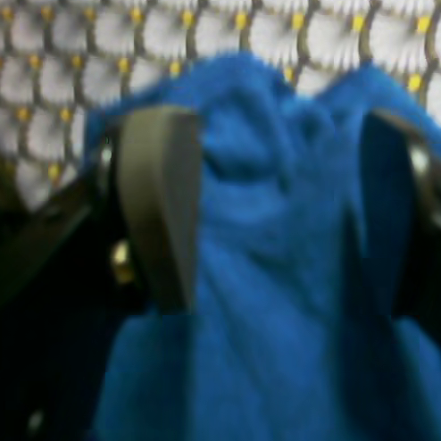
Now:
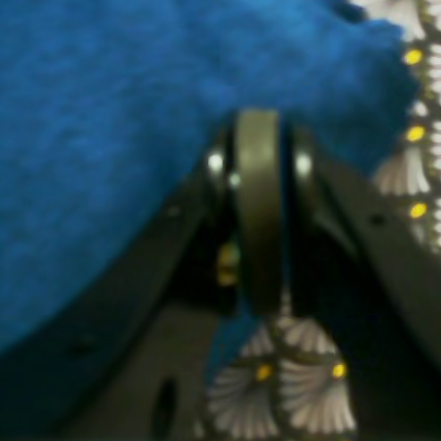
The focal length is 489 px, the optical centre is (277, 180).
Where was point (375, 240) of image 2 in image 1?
on the gripper
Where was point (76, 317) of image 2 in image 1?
on the gripper
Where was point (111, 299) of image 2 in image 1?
on the gripper
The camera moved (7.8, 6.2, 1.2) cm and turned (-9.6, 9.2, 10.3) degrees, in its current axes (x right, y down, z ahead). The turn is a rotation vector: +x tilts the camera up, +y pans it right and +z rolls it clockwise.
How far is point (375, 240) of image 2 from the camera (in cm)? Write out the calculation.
Same point in image 1: it moves with the camera, so can't triangulate
Estimated depth ~ 7.9 cm
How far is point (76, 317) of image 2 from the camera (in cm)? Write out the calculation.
Same point in image 1: it moves with the camera, so can't triangulate
Estimated depth ~ 6.5 cm
